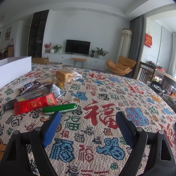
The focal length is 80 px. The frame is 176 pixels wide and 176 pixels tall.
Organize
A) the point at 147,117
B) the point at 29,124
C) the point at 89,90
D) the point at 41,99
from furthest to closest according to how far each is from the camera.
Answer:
1. the point at 89,90
2. the point at 147,117
3. the point at 41,99
4. the point at 29,124

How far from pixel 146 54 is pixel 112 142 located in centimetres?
272.2

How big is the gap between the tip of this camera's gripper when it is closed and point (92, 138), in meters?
0.08

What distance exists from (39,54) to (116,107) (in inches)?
136.15

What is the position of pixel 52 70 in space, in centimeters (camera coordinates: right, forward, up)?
(-24.8, 53.9, 12.6)

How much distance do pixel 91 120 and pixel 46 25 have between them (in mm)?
3617

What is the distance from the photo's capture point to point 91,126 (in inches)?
7.45

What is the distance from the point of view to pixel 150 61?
191.4 centimetres

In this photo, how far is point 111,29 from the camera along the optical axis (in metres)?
2.41

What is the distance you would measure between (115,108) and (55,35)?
3.30m

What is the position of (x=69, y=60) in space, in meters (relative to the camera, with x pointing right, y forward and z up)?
(-0.663, 2.770, 0.946)

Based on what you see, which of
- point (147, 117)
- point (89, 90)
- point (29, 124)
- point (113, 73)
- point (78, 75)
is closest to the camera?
point (29, 124)

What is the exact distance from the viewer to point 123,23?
7.441 ft

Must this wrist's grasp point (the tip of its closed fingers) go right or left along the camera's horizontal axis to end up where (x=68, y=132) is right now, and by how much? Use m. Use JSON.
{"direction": "left", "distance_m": 0.044}

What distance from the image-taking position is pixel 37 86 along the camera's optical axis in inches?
10.91

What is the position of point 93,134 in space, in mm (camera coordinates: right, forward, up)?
(14, 169, -105)

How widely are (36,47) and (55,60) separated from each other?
109.7 cm

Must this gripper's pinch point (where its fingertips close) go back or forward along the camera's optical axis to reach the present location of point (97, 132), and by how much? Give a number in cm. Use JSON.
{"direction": "forward", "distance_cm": 4.5}

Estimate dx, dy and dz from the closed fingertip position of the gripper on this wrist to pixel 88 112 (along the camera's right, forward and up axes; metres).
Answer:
(0.001, 0.108, -0.031)

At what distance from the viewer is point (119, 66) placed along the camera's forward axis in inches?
86.96

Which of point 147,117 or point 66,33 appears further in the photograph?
point 66,33

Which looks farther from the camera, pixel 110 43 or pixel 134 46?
pixel 110 43

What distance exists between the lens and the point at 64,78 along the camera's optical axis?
0.37m

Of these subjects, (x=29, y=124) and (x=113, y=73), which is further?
(x=113, y=73)

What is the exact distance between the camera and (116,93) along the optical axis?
0.38 metres

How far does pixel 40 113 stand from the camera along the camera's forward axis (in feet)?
0.63

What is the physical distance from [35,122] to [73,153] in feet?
0.38
